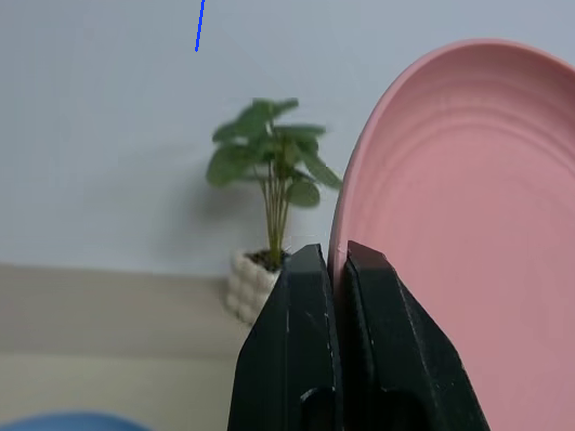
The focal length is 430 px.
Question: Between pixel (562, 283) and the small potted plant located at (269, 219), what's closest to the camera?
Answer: Pixel (562, 283).

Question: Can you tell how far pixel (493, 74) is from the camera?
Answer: 156 millimeters.

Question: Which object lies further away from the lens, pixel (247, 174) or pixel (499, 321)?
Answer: Pixel (247, 174).

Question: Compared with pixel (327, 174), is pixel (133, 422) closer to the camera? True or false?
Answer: True.

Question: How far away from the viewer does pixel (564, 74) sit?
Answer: 167 millimeters.

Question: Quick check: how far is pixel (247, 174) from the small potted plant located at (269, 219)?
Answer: 62 millimeters.

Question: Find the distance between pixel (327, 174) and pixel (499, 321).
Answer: 374 millimeters.

